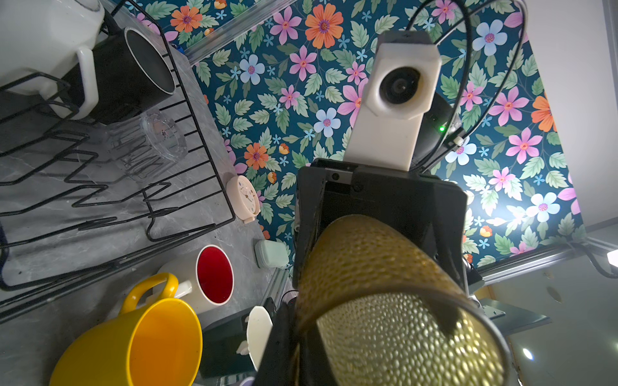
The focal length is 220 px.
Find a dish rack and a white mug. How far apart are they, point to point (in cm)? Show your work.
Dish rack: pixel (99, 217), depth ≈ 27.5 cm
White mug: pixel (202, 271), depth ≈ 35.3 cm
Difference in the image plane ≈ 13.2 cm
Depth difference = 35.3 − 27.5 = 7.8 cm
Straight-line distance = √(difference in the image plane² + depth difference²) = √(13.2² + 7.8²) = 15.3 cm
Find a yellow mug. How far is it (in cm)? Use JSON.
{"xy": [142, 349], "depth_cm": 24.0}
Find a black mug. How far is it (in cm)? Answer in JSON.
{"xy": [136, 85], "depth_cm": 26.7}
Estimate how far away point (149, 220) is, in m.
0.34
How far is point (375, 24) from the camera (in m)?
0.66
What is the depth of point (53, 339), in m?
0.20
